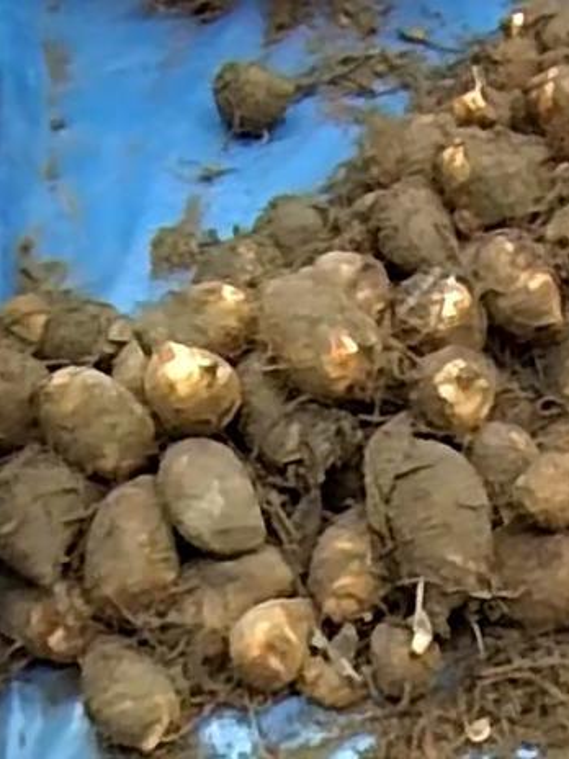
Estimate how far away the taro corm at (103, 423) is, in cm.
42.7
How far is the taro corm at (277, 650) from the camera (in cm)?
41.0
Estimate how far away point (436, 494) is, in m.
0.400
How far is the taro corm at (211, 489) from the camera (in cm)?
42.1
